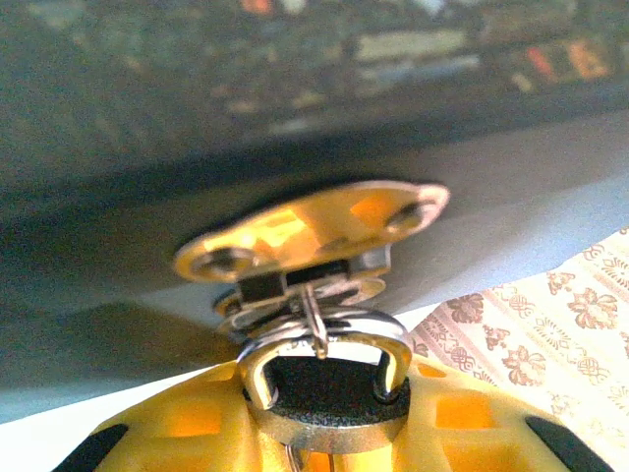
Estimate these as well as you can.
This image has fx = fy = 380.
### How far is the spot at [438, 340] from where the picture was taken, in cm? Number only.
72.1

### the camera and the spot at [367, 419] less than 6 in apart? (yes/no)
Yes.

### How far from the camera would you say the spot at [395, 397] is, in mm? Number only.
70

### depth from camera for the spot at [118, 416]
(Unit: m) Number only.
0.063

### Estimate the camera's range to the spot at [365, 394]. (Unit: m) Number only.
0.071

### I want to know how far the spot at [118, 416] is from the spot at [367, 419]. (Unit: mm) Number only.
43

